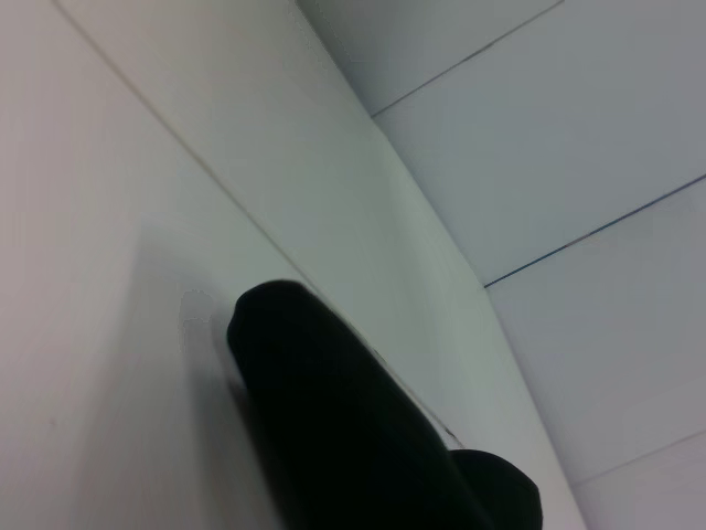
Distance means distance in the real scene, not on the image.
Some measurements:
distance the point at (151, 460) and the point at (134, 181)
11.7 cm
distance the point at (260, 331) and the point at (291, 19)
60.1 cm
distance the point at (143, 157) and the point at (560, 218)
95.3 cm
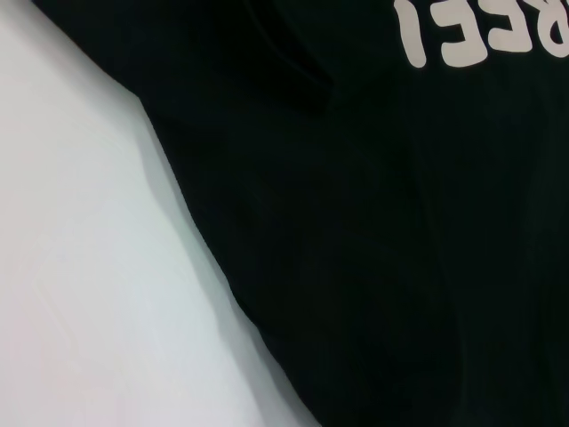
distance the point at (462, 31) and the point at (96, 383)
24.0 cm
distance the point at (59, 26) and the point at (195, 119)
5.6 cm
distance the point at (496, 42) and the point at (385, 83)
8.7 cm
